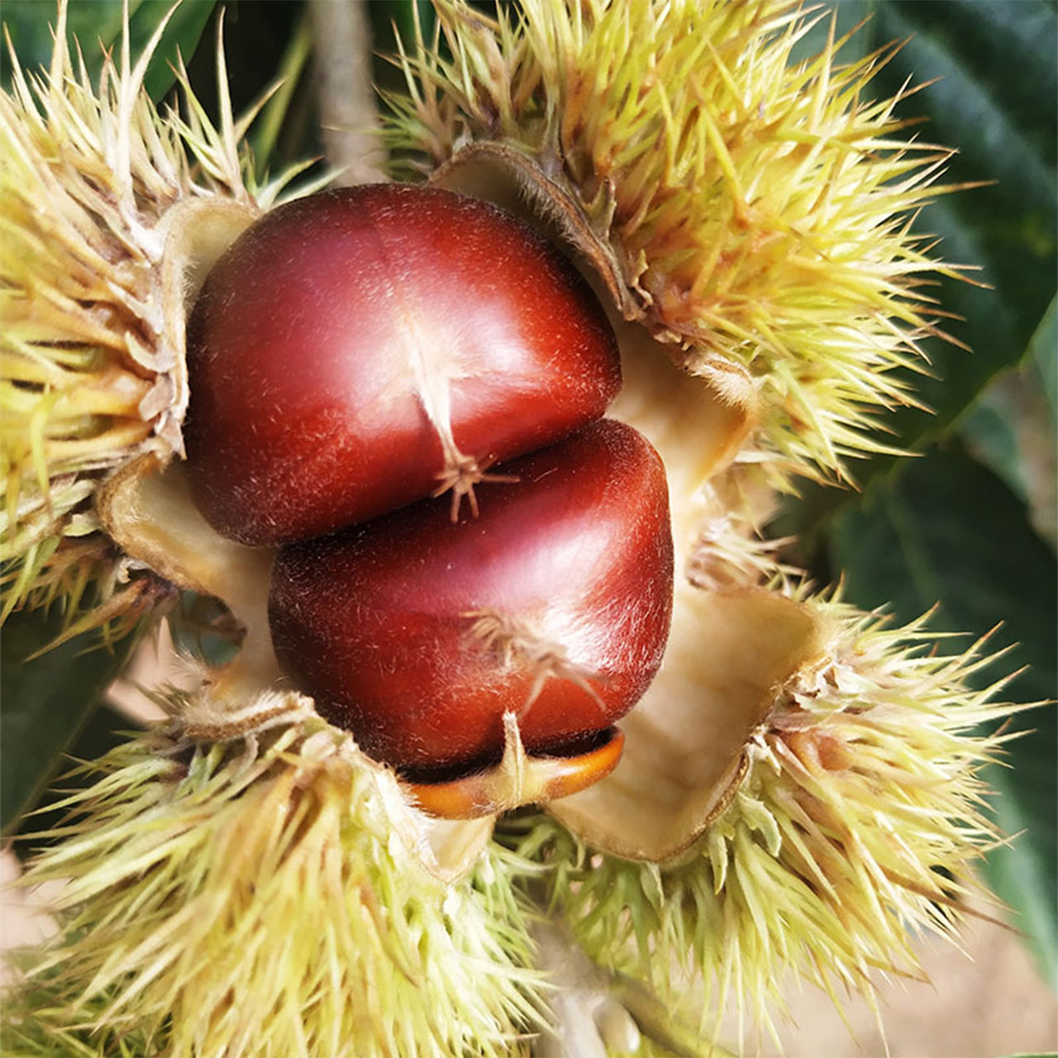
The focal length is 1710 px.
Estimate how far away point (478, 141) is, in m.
0.12
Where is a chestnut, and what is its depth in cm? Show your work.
Pixel: (381, 359)
Edge pixels: (184, 431), (588, 286)
Size in pixels = √((588 − 184)² + (431 − 286)²) = 429 px
Physical size ≈ 2.9 cm
Depth = focal length × physical size ÷ size in pixels = 1710 × 2.9 ÷ 429 = 11.6 cm
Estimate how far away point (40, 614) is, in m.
0.14
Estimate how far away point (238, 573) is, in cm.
13.0
